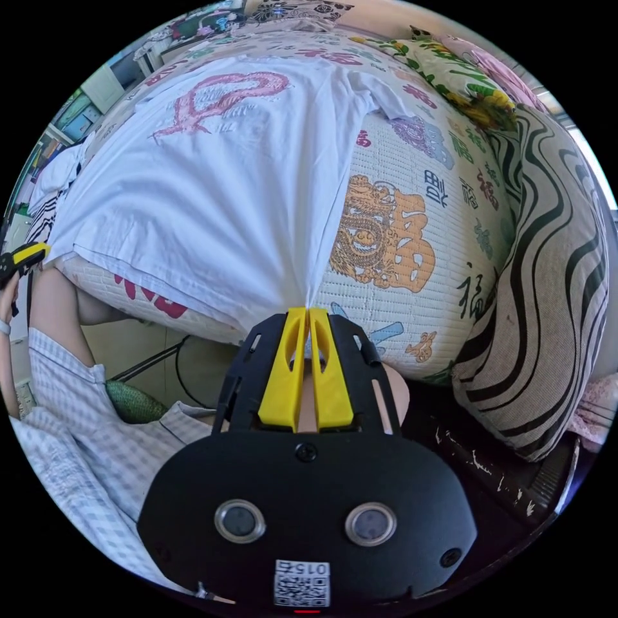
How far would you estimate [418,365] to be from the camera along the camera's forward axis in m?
0.294

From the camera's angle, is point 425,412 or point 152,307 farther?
point 425,412

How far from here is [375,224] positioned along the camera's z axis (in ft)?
0.797

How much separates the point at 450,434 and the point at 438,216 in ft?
1.416

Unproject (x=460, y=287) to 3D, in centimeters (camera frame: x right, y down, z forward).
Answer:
(28.6, -4.8, 27.2)

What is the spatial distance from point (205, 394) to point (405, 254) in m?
0.995

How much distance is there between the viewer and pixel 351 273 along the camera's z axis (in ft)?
0.797

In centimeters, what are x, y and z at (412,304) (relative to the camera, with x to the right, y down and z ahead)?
(16.1, -1.3, 25.9)

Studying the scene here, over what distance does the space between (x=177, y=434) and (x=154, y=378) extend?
88.2cm

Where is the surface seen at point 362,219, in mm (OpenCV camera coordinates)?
(76, -137, 240)

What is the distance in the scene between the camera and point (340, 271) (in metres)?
0.241

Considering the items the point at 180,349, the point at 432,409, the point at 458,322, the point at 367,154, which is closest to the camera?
the point at 367,154

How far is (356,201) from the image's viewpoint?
237 mm

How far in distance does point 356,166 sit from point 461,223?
24.9 cm

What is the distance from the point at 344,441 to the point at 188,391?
3.371 ft

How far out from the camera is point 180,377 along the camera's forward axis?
75.4 centimetres

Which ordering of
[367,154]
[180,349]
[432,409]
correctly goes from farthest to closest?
[180,349], [432,409], [367,154]

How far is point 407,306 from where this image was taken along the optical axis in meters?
0.257

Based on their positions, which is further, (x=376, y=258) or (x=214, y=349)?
(x=214, y=349)

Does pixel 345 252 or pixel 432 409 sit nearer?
pixel 345 252

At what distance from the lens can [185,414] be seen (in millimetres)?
223

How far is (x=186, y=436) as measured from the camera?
0.567ft

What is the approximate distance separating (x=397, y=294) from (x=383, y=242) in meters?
0.081
